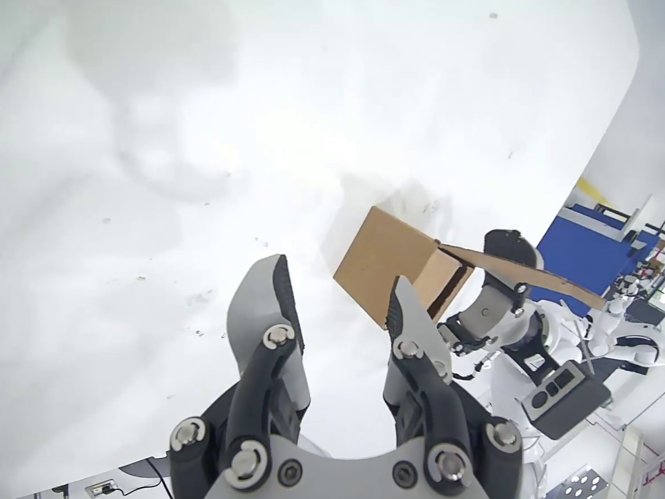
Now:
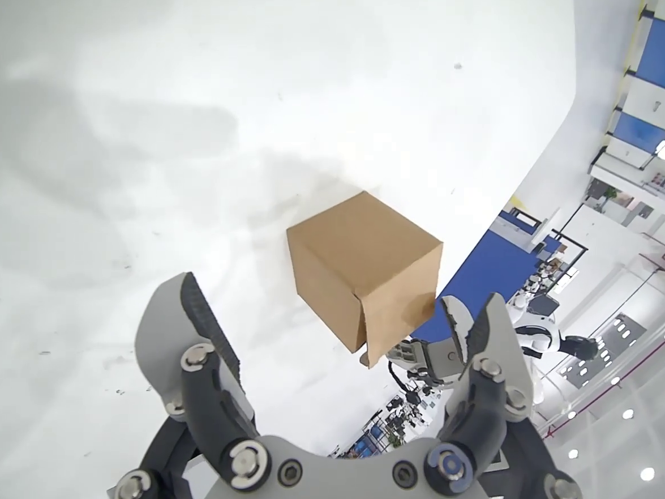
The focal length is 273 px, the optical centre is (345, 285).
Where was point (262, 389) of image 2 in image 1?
[323, 363]
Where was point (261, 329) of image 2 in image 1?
[320, 292]
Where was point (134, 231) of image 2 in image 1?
[212, 171]
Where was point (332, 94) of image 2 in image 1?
[370, 45]
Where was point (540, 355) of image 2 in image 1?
[645, 370]
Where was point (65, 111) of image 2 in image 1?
[164, 62]
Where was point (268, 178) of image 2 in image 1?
[318, 127]
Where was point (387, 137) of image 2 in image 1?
[430, 89]
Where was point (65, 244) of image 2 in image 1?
[161, 176]
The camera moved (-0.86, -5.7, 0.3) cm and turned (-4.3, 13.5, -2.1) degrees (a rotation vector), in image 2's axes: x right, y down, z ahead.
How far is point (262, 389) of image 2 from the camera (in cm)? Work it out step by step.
In image 1: (323, 363)
Lens distortion: small
Corrected for the turn = (323, 363) rotated by (4.3, -13.5, 2.1) degrees = (254, 342)
Shift in y = 342 - 389 = -47 px
Pixels from centre = 342 - 285 = 57 px
Depth = (focal length · move down - pixels from centre · move ahead) / shift = (273 · (-5.7) - 57 · 0.3) / (-47) = (-1556.1 - 17.1) / (-47) = -1573.2 / (-47) = 33.5 cm
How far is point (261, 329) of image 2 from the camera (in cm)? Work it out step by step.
In image 1: (320, 292)
Lens distortion: small
Corrected for the turn = (320, 292) rotated by (4.3, -13.5, 2.1) degrees = (252, 269)
Shift in y = 269 - 329 = -60 px
Pixels from centre = 269 - 285 = -16 px
Depth = (focal length · move down - pixels from centre · move ahead) / shift = (273 · (-5.7) - (-16) · 0.3) / (-60) = (-1556.1 - (-4.8)) / (-60) = -1551.3 / (-60) = 25.9 cm
